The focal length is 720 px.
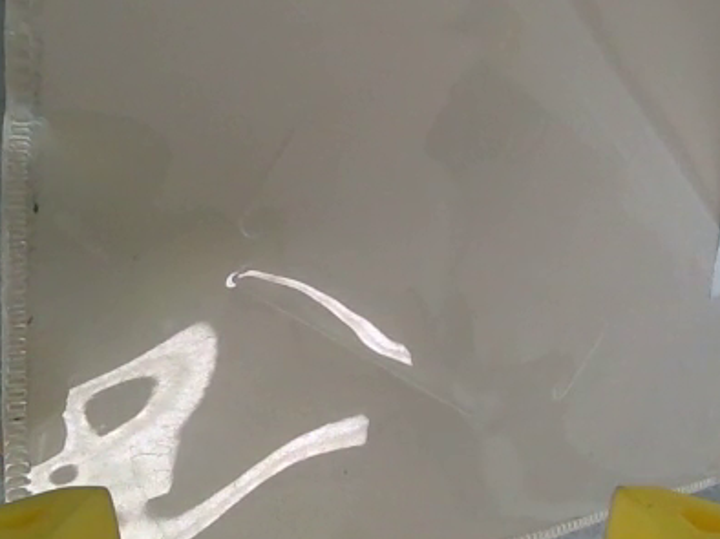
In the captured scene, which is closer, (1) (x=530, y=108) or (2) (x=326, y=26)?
(2) (x=326, y=26)

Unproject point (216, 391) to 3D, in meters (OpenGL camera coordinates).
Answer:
(-0.025, -0.021, -0.123)

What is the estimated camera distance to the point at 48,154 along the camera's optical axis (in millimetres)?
98

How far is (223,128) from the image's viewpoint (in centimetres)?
10.9

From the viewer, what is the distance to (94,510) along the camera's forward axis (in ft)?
0.283

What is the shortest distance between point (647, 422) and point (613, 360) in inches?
1.14

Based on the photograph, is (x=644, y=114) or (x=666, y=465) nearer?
(x=644, y=114)

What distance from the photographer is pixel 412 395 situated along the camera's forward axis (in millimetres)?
146

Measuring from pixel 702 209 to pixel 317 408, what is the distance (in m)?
0.109

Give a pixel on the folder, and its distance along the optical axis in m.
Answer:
[360, 183], 0.125 m

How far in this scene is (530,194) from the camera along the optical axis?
14.5 cm

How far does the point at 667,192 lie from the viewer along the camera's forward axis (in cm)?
16.7

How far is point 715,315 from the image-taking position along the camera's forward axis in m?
0.193

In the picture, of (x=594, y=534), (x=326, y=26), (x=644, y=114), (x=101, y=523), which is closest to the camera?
(x=101, y=523)

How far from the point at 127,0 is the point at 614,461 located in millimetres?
162

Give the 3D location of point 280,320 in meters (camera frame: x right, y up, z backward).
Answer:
(-0.014, -0.009, -0.125)

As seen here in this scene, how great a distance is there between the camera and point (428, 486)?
15.7 cm

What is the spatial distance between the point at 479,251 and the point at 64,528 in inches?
3.60
